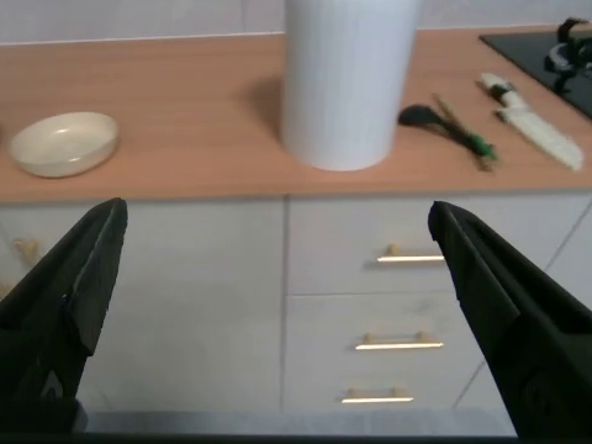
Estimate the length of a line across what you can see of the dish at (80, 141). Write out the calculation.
Physical size ≈ 13.8 cm
Edges: (12, 158), (118, 132)
Size in the image = √((118 - 12)² + (158 - 132)²) = 109 px
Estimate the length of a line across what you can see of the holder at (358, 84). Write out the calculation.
Physical size ≈ 13.5 cm
Edges: (283, 82), (403, 86)
Size in the image = √((403 - 283)² + (86 - 82)²) = 120 px
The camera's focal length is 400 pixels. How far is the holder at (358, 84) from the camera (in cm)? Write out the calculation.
Depth = focal length × physical size / size in the image = 400 × 13.5 / 120 = 45.0 cm
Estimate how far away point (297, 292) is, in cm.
64.8
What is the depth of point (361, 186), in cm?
48.3
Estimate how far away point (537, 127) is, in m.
0.548
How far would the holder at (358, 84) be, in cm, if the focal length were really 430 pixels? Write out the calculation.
Depth = focal length × physical size / size in the image = 430 × 13.5 / 120 = 48.4 cm
